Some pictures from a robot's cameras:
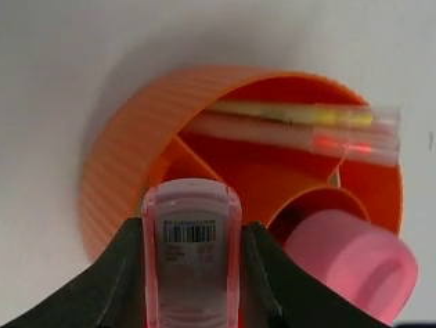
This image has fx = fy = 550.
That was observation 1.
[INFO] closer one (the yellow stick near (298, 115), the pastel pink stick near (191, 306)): The pastel pink stick
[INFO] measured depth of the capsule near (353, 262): 19.4 centimetres
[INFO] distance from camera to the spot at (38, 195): 28.0 centimetres
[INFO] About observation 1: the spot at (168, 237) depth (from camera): 13.1 centimetres
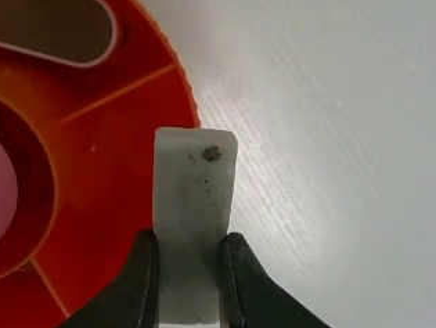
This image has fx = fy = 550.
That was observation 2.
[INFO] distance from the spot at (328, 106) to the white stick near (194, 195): 16.0 centimetres
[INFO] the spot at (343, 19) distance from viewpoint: 27.1 centimetres
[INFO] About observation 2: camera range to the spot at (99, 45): 19.5 centimetres
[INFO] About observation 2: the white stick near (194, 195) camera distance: 13.9 centimetres
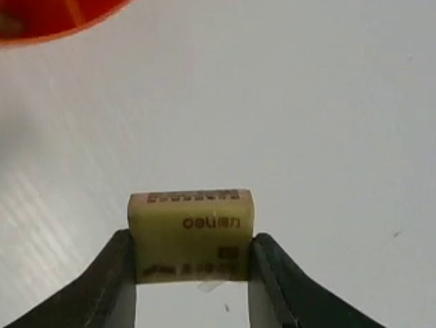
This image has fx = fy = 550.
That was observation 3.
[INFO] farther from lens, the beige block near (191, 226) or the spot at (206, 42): The spot at (206, 42)
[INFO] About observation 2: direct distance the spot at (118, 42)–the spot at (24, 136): 5.4 centimetres
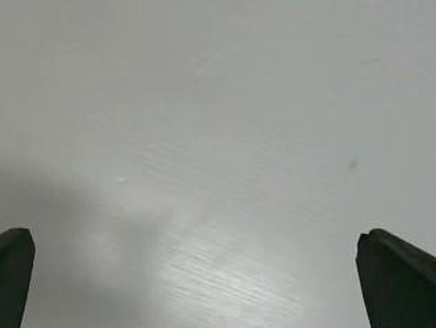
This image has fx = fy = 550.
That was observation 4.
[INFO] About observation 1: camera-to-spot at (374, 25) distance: 36.6 centimetres
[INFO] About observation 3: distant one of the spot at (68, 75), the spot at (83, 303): The spot at (68, 75)
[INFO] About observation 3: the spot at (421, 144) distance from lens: 43.0 centimetres
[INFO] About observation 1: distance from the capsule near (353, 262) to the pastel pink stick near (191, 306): 8.0 centimetres
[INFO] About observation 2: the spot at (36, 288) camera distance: 22.9 centimetres
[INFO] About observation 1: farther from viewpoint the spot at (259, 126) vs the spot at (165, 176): The spot at (259, 126)
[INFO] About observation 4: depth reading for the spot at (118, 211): 32.4 centimetres
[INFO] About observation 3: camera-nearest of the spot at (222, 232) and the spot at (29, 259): The spot at (222, 232)
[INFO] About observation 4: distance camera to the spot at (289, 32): 36.6 centimetres
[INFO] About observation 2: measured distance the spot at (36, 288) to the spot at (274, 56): 15.6 centimetres
